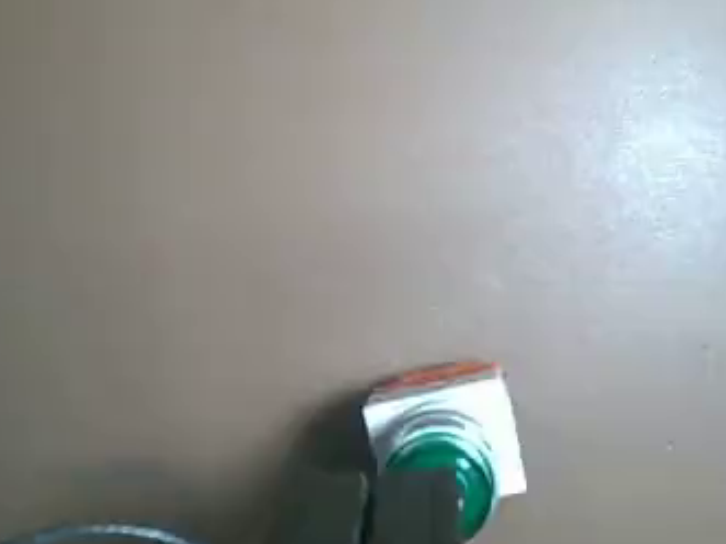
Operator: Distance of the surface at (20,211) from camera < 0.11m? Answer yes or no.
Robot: No.
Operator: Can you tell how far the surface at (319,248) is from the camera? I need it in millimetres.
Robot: About 262mm.
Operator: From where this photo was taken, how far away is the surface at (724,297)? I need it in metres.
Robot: About 0.249m.
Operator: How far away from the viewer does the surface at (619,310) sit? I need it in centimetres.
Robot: About 25.3cm.
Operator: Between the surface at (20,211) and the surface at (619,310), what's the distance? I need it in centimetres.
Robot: About 18.8cm.
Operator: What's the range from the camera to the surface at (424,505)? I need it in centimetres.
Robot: About 13.3cm.
